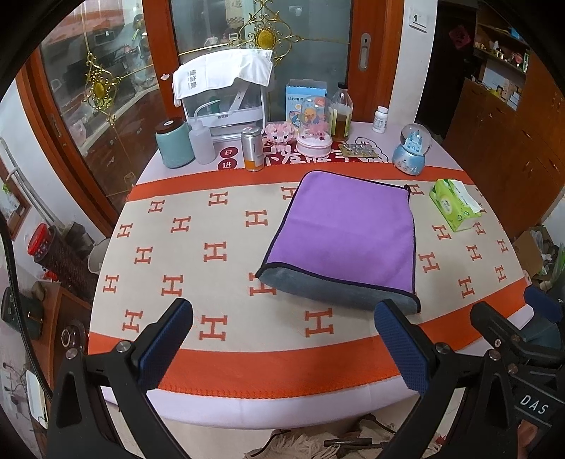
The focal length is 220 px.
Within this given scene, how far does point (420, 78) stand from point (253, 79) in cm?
69.4

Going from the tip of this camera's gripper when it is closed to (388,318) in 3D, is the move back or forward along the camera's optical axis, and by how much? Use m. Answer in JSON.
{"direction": "back", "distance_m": 0.035}

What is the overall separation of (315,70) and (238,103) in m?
0.340

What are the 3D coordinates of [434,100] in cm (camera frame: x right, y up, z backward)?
(216.0, 195.2, -201.6)

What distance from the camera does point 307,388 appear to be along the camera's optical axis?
27.1cm

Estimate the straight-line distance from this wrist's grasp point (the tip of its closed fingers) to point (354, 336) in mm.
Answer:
253

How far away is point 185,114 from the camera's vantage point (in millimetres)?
551

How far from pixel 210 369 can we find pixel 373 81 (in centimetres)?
100.1

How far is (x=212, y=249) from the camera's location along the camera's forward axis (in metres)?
0.418

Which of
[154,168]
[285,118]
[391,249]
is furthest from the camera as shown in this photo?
[285,118]

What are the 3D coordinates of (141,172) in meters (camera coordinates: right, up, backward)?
(-0.740, 0.354, -0.936)

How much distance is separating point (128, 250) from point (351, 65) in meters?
0.917

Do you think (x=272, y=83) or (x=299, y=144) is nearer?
(x=299, y=144)

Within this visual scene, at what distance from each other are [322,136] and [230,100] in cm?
29.6

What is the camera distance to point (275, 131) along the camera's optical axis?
1.837 feet

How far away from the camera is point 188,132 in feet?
1.733

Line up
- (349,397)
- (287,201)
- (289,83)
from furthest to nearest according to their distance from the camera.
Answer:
(289,83) > (287,201) > (349,397)

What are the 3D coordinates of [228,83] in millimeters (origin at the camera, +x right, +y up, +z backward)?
(-142, 416, -461)

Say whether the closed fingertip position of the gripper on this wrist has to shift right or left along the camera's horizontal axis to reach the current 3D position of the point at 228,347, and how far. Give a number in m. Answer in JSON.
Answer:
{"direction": "left", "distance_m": 0.084}

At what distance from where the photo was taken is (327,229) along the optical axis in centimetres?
43.3

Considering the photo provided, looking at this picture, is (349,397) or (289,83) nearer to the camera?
(349,397)

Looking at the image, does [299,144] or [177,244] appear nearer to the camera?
[177,244]

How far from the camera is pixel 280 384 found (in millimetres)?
276

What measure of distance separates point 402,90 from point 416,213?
58.5 cm

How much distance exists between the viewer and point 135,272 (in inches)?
15.24

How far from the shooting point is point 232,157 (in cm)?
60.1

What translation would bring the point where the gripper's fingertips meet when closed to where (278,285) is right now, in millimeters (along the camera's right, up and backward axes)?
(-5, -41, -225)
